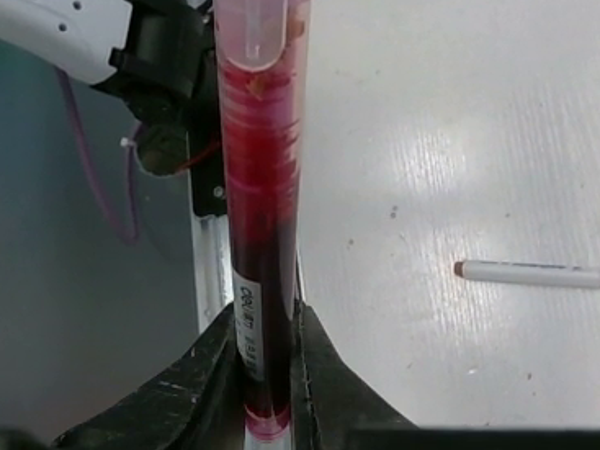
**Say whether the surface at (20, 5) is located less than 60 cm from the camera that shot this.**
Yes.

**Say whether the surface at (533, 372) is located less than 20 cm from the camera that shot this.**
No.

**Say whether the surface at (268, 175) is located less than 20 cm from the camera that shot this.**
Yes.

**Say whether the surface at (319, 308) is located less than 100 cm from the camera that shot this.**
Yes.

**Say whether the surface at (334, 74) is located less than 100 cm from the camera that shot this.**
Yes.

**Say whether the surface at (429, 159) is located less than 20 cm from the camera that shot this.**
No.

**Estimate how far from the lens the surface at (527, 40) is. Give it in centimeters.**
46.8

